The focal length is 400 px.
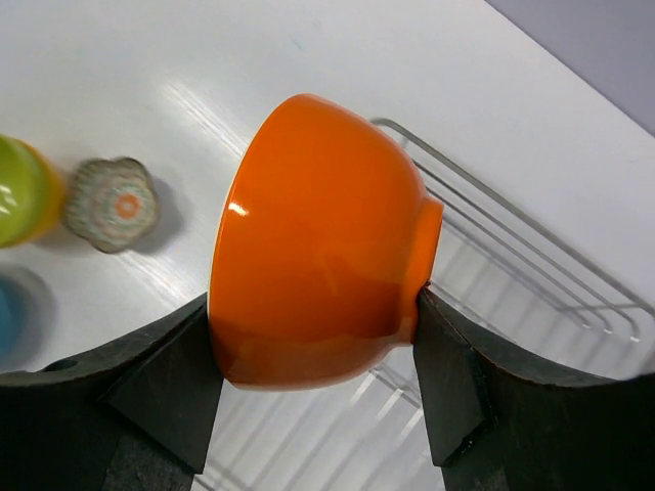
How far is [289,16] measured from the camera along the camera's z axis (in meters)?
0.453

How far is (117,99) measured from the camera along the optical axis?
451 mm

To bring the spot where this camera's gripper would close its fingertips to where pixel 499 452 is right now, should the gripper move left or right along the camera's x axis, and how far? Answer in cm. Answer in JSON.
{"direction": "right", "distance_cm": 3.3}

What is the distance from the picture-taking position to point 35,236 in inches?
15.53

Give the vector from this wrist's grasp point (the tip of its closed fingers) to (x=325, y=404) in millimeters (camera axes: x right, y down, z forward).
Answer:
(-5, 150, 271)

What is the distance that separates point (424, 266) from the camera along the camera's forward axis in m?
0.128

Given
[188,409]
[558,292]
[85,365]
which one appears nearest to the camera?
[85,365]

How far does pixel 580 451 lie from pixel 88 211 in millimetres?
481

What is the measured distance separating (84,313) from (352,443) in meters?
0.322

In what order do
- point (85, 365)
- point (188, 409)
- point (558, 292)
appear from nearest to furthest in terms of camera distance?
1. point (85, 365)
2. point (188, 409)
3. point (558, 292)

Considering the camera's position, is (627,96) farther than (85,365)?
Yes

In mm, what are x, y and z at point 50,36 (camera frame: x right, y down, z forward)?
(-327, -238, 457)

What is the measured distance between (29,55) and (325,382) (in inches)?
21.43

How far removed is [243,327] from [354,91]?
389mm

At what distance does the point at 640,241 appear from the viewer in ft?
1.409

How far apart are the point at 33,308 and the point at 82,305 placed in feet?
0.182

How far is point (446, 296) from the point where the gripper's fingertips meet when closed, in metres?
0.298

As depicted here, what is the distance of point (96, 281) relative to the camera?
1.442 ft

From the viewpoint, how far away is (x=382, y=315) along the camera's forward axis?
0.121 metres

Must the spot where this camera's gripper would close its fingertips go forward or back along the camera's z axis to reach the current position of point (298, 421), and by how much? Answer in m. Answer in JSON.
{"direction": "forward", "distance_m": 0.271}

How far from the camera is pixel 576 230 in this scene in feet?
1.411

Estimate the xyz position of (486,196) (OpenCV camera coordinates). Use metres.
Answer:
(0.161, -0.050, 0.428)

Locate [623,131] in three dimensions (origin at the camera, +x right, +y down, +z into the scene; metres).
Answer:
(0.317, -0.123, 0.437)

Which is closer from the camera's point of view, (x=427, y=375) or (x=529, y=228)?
(x=427, y=375)

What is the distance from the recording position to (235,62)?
1.480 ft

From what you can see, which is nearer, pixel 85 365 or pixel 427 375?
pixel 85 365

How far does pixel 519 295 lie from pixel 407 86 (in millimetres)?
256
